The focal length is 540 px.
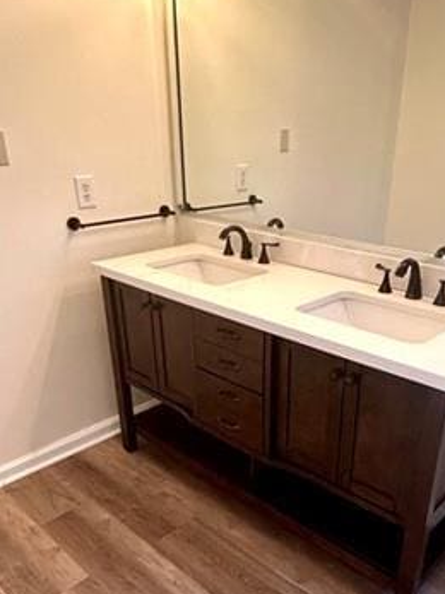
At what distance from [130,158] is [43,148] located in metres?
0.36

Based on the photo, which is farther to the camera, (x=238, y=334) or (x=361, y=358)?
(x=238, y=334)

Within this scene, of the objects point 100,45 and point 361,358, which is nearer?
point 361,358

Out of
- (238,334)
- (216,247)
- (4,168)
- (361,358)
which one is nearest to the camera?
(361,358)

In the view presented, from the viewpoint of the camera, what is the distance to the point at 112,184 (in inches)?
90.2

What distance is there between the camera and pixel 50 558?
5.70 feet

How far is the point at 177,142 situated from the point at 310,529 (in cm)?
167

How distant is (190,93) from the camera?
2.39m

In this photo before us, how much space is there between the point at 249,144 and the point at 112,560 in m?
1.64

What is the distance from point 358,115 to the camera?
192 cm

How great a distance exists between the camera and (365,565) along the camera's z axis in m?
1.59

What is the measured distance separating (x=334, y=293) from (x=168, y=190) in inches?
41.4

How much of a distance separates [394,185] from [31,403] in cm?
160

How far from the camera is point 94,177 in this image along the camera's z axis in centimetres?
224

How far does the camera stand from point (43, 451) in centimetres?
227

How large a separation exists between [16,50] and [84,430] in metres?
1.44

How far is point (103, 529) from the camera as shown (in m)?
1.86

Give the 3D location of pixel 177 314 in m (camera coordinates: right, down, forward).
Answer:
(-0.15, 0.08, 1.88)

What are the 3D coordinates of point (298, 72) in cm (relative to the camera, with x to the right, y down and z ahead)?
(29, -78, 209)

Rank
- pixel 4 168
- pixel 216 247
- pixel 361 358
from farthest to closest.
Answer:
1. pixel 216 247
2. pixel 4 168
3. pixel 361 358

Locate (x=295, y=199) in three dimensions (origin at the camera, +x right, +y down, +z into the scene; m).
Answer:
(0.29, -0.34, 2.12)

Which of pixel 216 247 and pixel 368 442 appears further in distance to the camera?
pixel 216 247

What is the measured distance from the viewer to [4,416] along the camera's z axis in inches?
84.5
